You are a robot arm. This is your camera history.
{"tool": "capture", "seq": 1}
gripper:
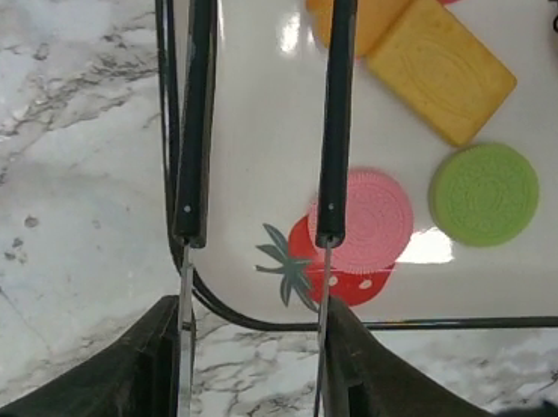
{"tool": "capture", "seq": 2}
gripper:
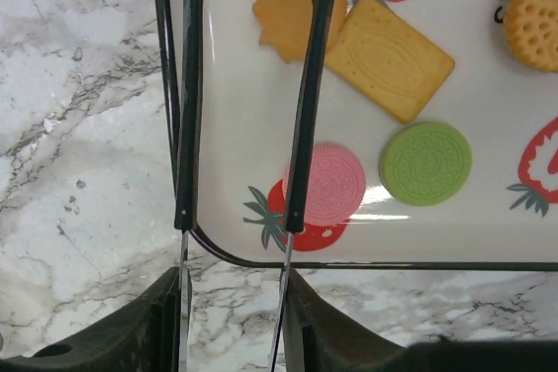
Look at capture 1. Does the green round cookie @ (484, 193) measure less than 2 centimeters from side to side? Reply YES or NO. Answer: NO
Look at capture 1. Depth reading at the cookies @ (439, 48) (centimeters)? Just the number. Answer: 22.5
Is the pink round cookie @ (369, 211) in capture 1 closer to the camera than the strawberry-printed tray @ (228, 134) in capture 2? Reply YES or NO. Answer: NO
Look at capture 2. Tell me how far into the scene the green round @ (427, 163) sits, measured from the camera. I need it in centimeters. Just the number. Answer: 19.9
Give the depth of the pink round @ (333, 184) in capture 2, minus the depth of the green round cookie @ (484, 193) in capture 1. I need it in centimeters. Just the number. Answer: -3.7
